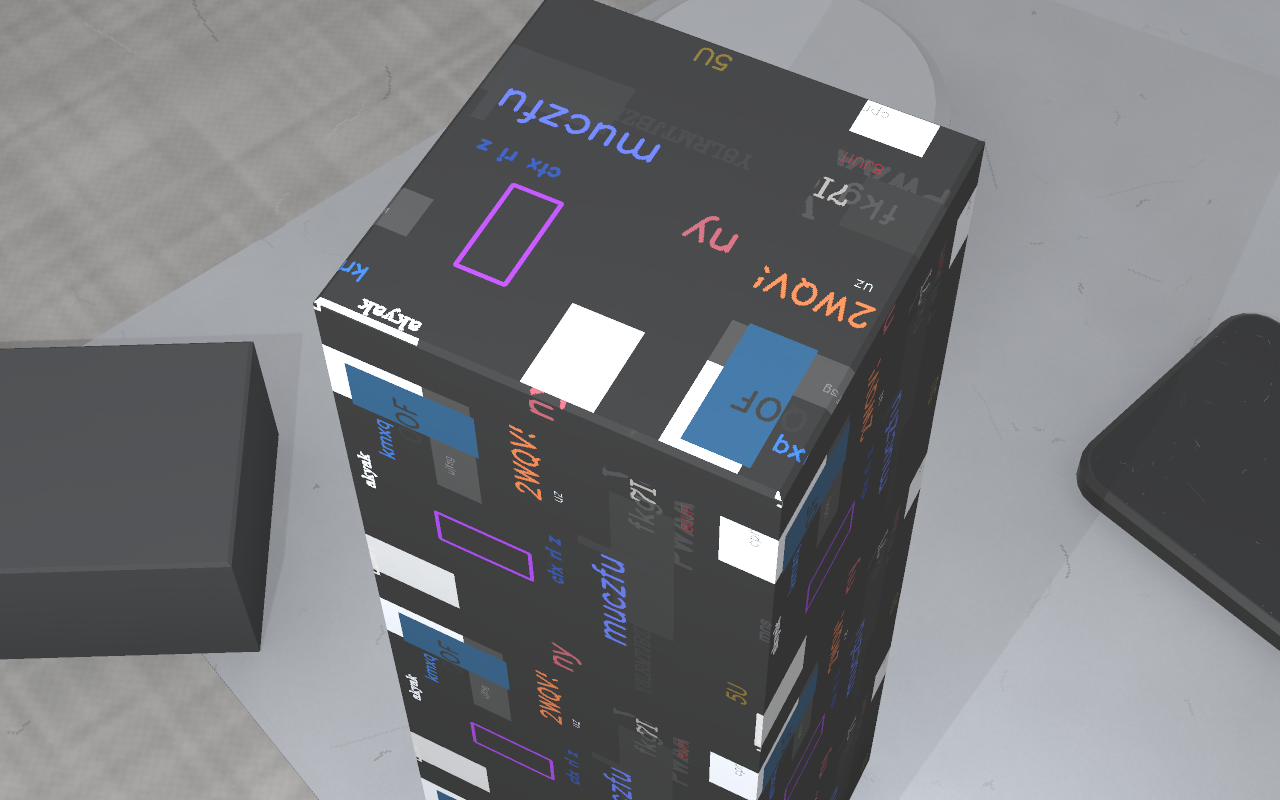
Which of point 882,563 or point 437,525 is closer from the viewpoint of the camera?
point 437,525

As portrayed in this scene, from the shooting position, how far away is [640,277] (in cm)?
26.7

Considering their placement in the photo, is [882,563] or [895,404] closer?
[895,404]

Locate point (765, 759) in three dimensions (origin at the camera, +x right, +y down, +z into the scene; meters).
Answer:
(0.019, 0.054, 0.311)

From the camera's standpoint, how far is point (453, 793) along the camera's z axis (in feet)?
1.253

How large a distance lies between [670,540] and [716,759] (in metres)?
0.059

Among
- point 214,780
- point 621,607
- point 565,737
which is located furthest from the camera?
point 214,780

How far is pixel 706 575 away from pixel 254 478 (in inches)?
8.13

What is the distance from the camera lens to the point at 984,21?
56.6 centimetres

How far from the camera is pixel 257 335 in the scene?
1.663ft

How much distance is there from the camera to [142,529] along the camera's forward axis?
1.412 ft

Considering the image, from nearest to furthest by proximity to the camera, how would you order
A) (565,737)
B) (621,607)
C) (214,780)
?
(621,607)
(565,737)
(214,780)

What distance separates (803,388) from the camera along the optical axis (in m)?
0.257

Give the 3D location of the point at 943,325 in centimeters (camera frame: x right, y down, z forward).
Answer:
(4.5, -1.1, 30.8)

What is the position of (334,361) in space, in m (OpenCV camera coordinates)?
(-0.041, -0.005, 0.275)

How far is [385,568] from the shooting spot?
0.319 metres

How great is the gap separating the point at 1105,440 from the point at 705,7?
5.81 inches

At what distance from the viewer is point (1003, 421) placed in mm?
490

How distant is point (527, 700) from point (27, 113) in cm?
29.0

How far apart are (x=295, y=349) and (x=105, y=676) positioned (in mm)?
94

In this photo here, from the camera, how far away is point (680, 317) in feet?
0.863

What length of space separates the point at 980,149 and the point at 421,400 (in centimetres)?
8.2

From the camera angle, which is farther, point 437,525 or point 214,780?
point 214,780
